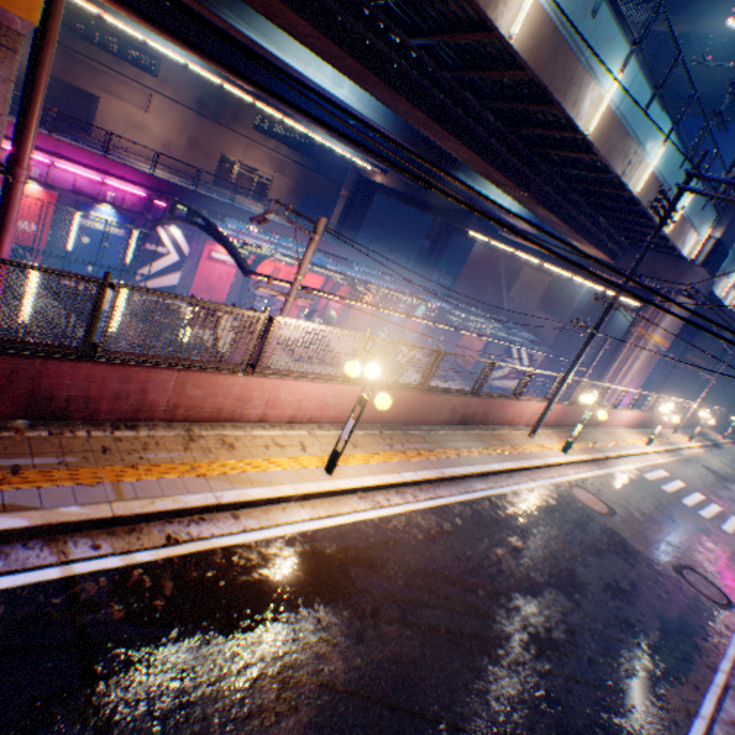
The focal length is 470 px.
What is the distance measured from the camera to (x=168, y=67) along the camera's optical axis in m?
41.7

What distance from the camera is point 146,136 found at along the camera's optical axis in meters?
43.4

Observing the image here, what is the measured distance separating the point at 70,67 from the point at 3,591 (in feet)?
156

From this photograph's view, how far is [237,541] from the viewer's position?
21.4 ft

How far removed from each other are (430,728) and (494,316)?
129ft

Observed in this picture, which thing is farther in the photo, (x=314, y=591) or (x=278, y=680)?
(x=314, y=591)

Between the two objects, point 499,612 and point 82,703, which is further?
point 499,612

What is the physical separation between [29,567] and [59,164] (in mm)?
25543

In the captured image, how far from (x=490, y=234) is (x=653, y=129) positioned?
18.9 meters

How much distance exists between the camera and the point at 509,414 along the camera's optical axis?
1571cm

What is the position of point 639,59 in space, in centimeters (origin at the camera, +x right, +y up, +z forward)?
(2147, 2433, 3621)

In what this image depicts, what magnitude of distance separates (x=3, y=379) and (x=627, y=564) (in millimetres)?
12708

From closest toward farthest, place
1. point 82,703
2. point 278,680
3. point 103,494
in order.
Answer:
point 82,703, point 278,680, point 103,494

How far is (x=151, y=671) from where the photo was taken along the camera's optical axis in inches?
180

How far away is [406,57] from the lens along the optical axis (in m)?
13.4

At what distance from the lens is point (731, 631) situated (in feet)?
33.4

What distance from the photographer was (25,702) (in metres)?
3.96

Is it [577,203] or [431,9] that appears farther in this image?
[577,203]

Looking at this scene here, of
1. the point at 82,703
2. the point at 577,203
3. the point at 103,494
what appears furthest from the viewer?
the point at 577,203

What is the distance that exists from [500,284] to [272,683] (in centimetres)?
4298

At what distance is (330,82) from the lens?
17905 mm

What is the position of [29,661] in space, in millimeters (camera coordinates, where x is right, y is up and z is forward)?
(-2989, -2604, 4234)

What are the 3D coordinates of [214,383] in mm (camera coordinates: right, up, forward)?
(-2615, -271, 8053)
